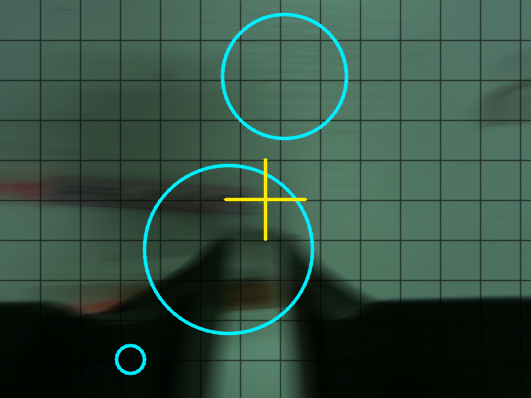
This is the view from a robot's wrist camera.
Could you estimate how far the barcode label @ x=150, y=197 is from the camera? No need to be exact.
12 cm.
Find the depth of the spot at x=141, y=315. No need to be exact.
6 cm.
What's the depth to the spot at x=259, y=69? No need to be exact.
12 cm.
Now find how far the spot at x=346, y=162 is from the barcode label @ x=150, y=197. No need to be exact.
8 cm.
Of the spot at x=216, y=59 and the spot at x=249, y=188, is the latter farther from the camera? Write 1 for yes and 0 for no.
1
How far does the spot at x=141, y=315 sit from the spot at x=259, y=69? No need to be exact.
9 cm.
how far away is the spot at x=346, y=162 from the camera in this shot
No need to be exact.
14 cm.
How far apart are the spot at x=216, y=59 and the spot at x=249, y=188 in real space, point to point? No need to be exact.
5 cm.
